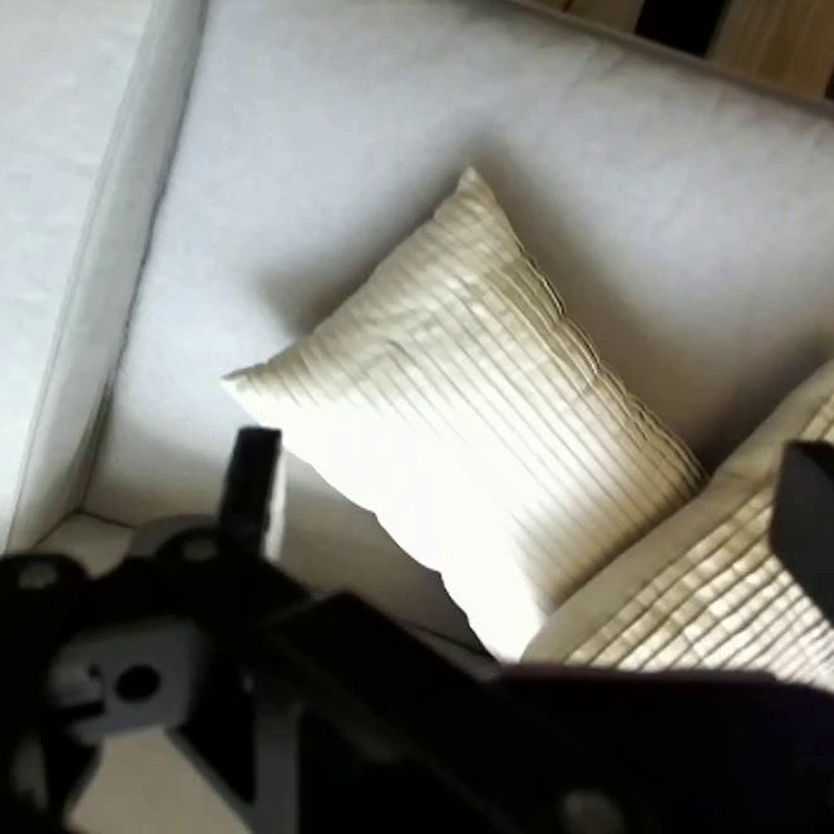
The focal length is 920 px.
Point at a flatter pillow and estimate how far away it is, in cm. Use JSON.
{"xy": [447, 399], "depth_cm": 76.4}
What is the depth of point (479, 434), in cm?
76.6
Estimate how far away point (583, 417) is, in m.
0.77
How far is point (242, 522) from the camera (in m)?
0.13
